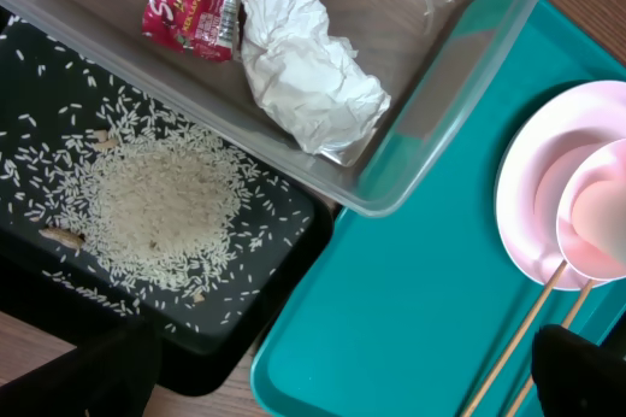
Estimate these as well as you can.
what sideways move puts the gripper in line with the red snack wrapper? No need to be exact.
10 cm left

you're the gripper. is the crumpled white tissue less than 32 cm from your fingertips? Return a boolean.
true

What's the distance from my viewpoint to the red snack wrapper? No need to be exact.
around 26 cm

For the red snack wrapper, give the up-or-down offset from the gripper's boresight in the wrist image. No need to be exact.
7 cm up

